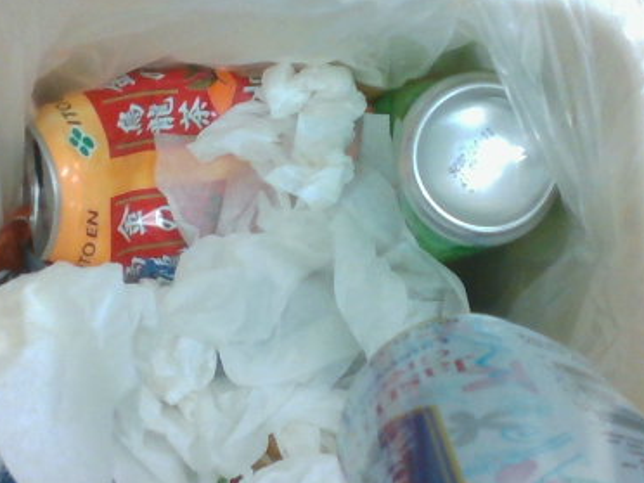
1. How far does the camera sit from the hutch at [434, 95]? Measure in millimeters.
can't see any hutch
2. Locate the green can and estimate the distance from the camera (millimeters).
[475, 163], 320mm
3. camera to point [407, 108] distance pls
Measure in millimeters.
approx. 337mm
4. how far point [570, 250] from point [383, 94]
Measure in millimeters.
approx. 82mm
